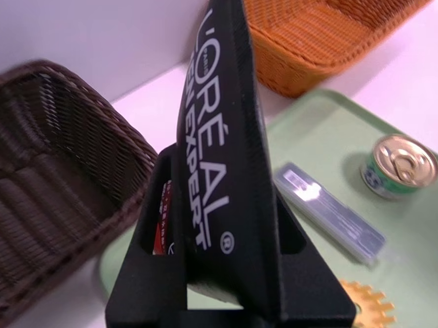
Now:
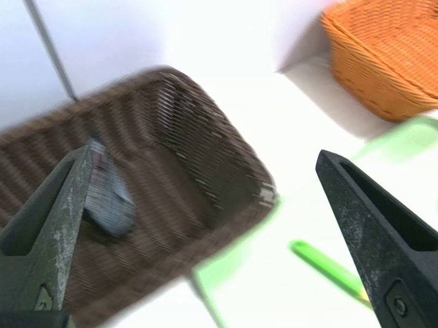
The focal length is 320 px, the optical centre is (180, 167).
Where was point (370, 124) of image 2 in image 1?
[272, 102]
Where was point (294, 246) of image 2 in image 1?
hidden
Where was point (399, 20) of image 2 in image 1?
[286, 4]
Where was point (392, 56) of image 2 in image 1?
[285, 37]
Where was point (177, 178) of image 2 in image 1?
[76, 182]
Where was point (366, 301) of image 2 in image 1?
hidden
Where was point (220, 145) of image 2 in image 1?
[106, 134]
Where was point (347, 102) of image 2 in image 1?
hidden
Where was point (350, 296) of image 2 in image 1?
hidden
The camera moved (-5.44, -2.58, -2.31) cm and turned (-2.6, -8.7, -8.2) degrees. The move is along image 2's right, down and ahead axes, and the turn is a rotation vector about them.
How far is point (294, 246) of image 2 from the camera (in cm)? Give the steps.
In image 1: hidden, so can't triangulate
Depth by eye ~ 33.8 cm
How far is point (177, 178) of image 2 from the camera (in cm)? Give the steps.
In image 1: (76, 182)
Lens distortion: small
Without the rotation = (76, 182) rotated by (2.6, 8.7, 8.2) degrees = (127, 156)
Disparity in x = 127 - 177 = -50 px
Pixels from centre = 127 - 180 = -53 px
Depth = (focal length * move right - pixels from centre * move ahead) / disparity = (320 * (-5.44) - (-53) * (-2.31)) / (-50) = (-1740.8 - 122.43) / (-50) = -1863.23 / (-50) = 37.3 cm
